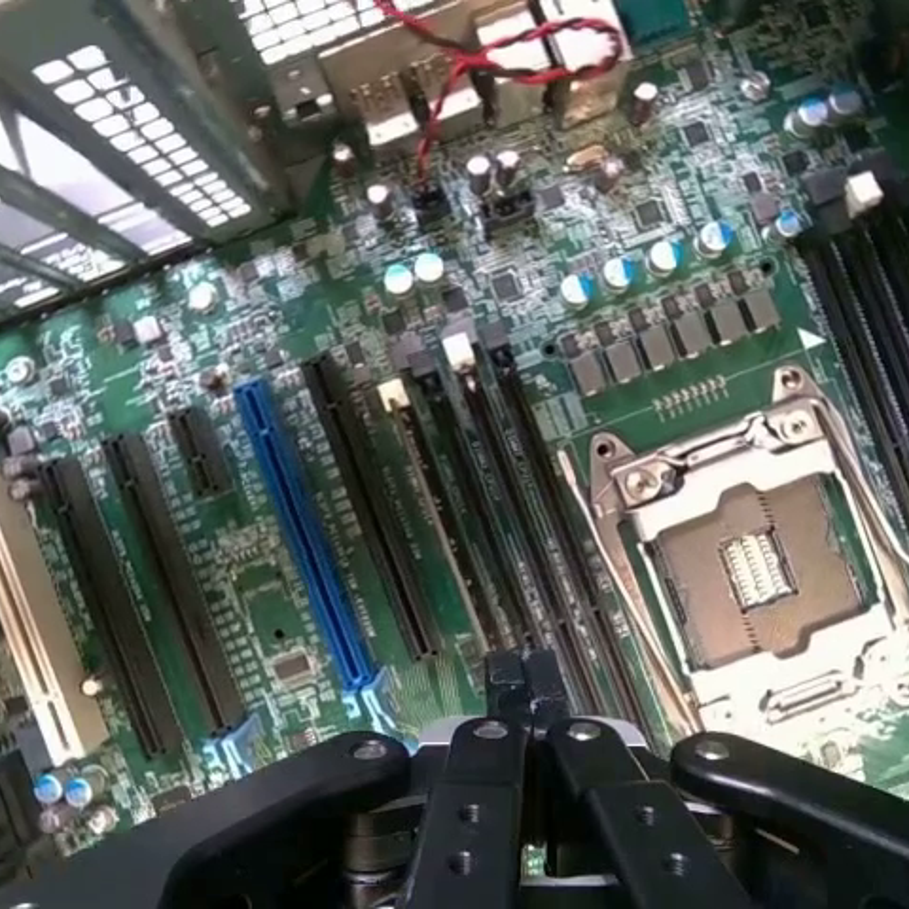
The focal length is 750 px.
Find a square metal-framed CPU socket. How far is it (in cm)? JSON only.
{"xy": [748, 569], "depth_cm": 21.1}
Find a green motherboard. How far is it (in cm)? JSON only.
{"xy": [294, 623], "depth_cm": 21.6}
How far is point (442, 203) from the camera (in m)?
0.201
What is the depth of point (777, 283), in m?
0.212
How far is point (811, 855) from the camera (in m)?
0.091
